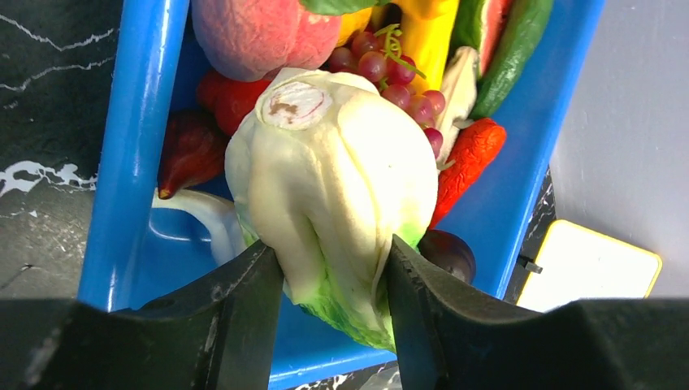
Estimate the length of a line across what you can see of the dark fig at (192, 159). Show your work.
Actual size ≈ 4.7 cm
Opposite edges: (188, 186), (201, 111)
Size in pixels = sqrt((201 - 188)^2 + (186 - 111)^2) = 76 px
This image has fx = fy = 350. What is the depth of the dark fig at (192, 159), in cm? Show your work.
Distance from the camera = focal length * actual size / size in pixels = 350 * 4.7 / 76 = 21.6 cm
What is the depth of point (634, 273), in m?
0.582
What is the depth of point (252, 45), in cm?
14.5
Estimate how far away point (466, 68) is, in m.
0.270
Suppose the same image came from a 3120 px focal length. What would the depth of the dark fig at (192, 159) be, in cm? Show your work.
Distance from the camera = focal length * actual size / size in pixels = 3120 * 4.7 / 76 = 192.9 cm
